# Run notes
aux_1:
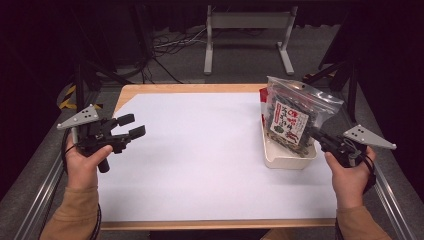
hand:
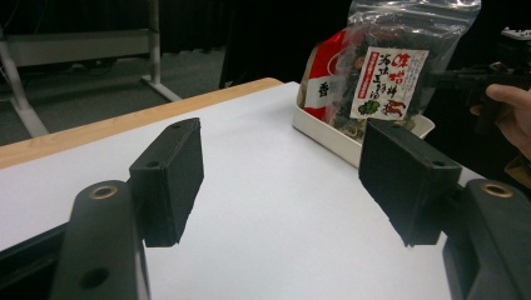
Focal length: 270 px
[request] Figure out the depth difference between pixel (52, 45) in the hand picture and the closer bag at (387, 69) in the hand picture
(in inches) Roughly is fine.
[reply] 37 in
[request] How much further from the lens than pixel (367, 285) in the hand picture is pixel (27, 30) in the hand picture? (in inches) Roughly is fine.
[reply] 46 in
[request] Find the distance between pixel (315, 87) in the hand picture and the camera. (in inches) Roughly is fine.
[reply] 19 in
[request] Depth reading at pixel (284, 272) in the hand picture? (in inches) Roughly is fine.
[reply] 12 in
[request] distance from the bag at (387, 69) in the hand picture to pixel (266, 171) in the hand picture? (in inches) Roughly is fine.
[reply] 10 in
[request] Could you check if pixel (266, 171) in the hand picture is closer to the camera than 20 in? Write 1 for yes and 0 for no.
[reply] 1
